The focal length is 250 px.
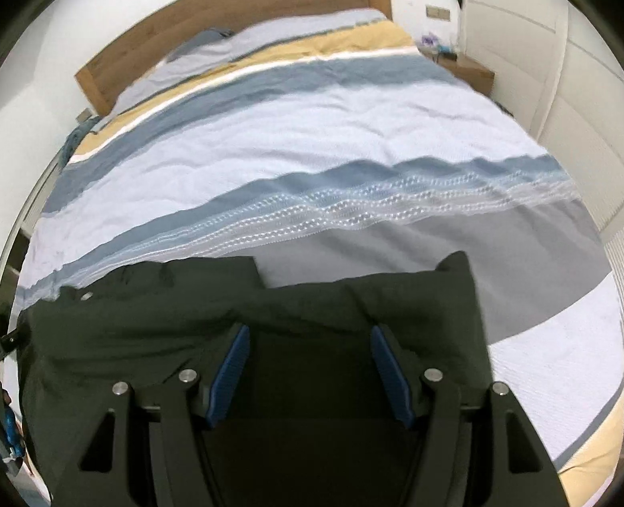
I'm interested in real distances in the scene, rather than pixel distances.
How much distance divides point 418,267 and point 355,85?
473mm

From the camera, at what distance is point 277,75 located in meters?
0.586

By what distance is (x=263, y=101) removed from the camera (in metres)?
0.487

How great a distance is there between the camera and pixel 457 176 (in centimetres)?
28.6

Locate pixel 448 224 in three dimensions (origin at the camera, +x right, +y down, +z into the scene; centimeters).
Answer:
(15.6, -3.5, 24.9)

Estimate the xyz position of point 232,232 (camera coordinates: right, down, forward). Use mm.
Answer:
(-100, -26, 298)

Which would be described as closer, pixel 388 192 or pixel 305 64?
pixel 388 192

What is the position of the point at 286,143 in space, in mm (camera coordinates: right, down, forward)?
(-41, -179, 372)

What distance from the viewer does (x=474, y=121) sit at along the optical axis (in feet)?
1.171

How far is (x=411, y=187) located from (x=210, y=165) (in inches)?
12.94

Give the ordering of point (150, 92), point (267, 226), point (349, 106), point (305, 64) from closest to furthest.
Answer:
point (267, 226) < point (349, 106) < point (305, 64) < point (150, 92)

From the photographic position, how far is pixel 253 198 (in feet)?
1.051

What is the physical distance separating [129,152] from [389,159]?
70.0 cm

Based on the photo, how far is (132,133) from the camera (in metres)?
0.623

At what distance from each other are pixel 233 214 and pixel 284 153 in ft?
0.419

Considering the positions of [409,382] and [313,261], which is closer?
[409,382]

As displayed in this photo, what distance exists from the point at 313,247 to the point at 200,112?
55.3 centimetres

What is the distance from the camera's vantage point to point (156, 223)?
345mm

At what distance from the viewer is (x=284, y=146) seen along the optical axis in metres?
0.368

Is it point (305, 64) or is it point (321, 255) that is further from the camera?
point (305, 64)

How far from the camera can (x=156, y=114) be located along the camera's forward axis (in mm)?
650

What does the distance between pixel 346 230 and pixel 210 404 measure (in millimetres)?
230

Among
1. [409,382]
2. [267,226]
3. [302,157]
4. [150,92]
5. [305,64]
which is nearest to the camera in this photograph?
[409,382]
